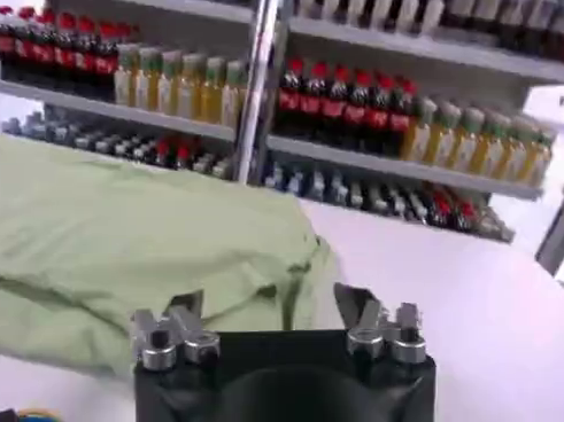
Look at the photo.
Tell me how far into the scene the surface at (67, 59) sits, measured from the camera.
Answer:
122 centimetres
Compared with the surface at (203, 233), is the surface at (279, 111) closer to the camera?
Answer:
no
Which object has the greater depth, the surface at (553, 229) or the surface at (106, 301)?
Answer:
the surface at (553, 229)
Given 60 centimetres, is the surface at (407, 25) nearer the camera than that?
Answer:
no
